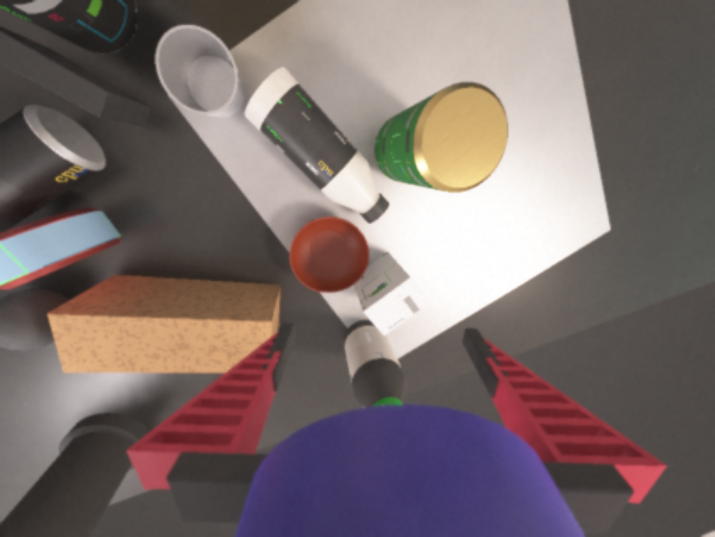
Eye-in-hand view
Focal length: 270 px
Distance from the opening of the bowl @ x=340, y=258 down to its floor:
1.1 inches
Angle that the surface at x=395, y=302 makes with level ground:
0 deg
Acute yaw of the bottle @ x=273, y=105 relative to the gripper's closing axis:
44 deg
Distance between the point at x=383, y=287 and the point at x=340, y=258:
2.8 inches
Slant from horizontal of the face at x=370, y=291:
90 deg
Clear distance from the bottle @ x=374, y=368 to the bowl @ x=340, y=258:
2.5 inches
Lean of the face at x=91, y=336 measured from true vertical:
90 deg
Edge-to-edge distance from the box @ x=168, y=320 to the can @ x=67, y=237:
1.0 inches
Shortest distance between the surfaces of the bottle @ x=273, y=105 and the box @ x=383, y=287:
1.9 inches
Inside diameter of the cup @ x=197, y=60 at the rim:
2.0 inches
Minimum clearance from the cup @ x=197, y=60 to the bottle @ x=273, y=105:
0.4 inches
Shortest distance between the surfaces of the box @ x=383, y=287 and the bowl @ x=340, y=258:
0.2 inches
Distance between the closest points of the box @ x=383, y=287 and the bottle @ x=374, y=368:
1.2 inches
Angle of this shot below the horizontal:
67 deg
